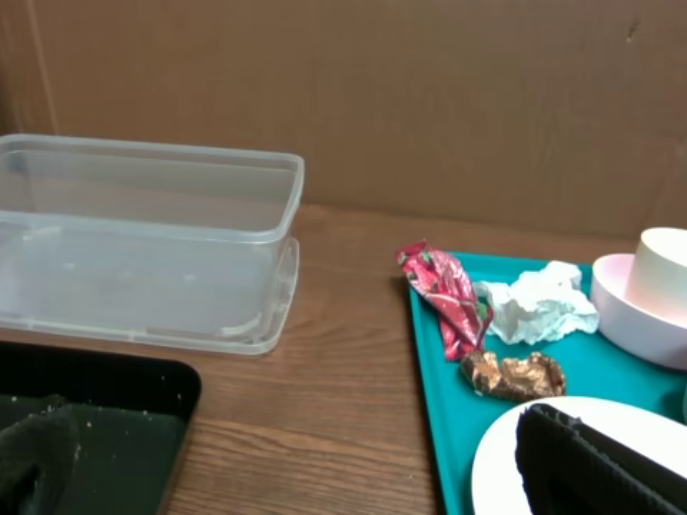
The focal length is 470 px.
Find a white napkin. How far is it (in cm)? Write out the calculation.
Position in the image: (541, 305)
Endpoints: (528, 272), (547, 340)
Span in the image = sqrt((547 - 528)^2 + (340 - 272)^2) = 71 px
Physical span: about 5.7 cm
Distance from the camera = focal length * physical span / span in the image = 470 * 5.7 / 71 = 37.7 cm
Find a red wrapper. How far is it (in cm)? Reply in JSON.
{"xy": [432, 269], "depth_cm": 43.3}
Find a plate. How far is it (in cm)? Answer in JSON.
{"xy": [649, 434], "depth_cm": 28.1}
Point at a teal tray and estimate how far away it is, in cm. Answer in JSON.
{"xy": [607, 374], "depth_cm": 35.5}
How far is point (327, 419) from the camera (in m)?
0.310
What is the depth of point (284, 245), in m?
0.333
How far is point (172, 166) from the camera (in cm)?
45.7
